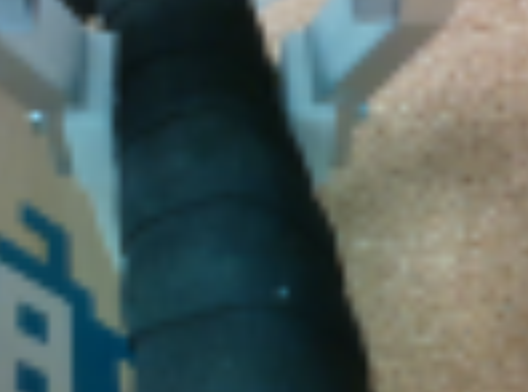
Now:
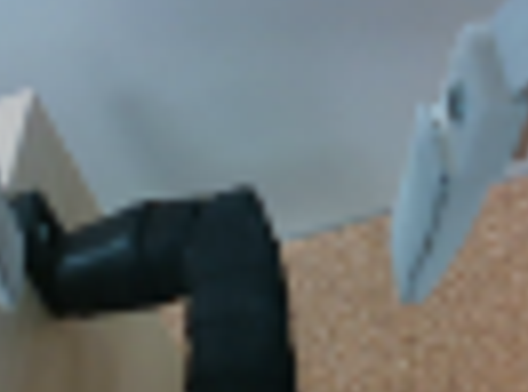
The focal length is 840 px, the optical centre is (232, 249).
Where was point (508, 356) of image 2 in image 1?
out of view
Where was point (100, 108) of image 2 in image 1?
out of view
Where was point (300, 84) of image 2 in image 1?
out of view
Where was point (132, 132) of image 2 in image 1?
out of view
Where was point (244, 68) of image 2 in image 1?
out of view
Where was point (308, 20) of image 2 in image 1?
out of view
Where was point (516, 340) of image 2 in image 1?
out of view
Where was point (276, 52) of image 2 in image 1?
out of view
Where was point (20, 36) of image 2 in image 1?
out of view
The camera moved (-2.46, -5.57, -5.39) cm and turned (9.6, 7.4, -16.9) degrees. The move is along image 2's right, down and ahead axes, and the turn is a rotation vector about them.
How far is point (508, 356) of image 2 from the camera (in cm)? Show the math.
Same point in image 1: out of view, so can't triangulate
Depth by eye: about 38.1 cm
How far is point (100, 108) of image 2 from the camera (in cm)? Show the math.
Same point in image 1: out of view, so can't triangulate
Depth by eye: about 41.8 cm
